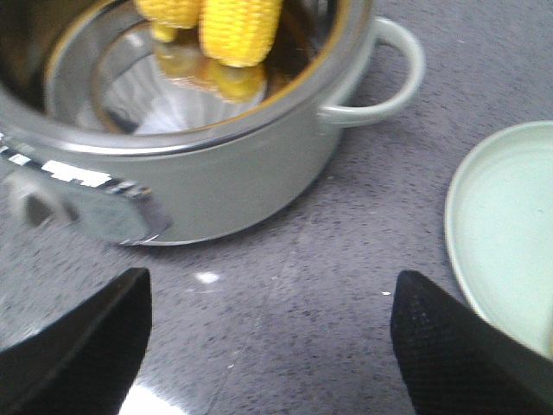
### Are you pointing at the cooking pot closely enough that the miss is under 3.2 centimetres? (yes/no)
no

### Would the gripper have to move left or right to meet the pale green plate?
right

### What distance is the pale green plate from the camera at? [cm] Leave out the unit.
33.1

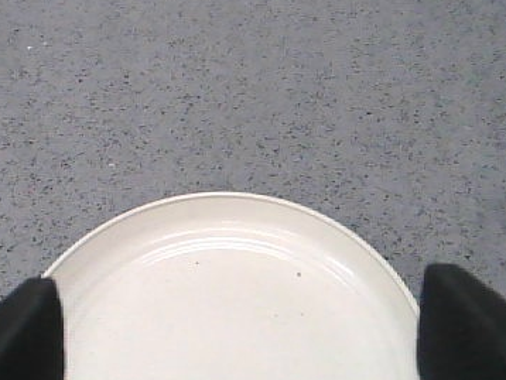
### What distance is the white plate from the camera at? [cm] Leave out the unit.
33.4

